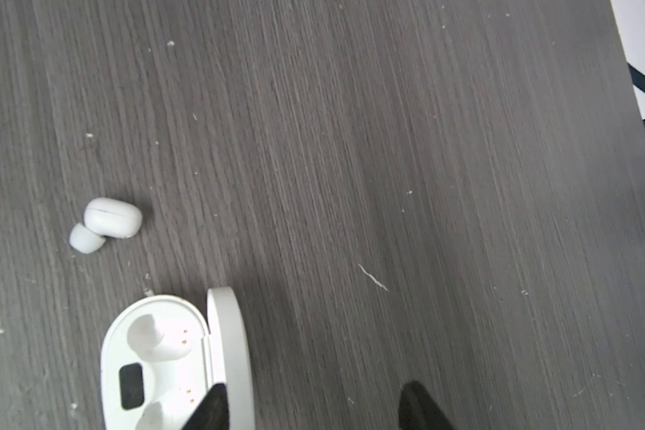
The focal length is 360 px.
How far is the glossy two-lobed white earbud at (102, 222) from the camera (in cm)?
14.4
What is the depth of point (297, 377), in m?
0.185
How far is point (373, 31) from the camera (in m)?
0.240
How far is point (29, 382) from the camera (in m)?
0.144
